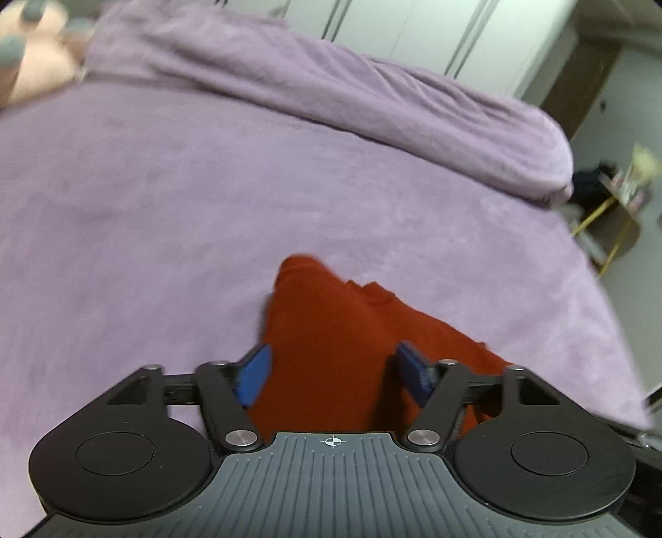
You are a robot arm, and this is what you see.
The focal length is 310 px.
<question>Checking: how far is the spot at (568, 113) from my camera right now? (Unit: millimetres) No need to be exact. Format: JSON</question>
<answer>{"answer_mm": 2133}</answer>
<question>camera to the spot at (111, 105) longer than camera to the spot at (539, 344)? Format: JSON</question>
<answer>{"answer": true}</answer>
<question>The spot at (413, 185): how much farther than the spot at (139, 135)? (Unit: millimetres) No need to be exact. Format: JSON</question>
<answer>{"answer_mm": 130}</answer>
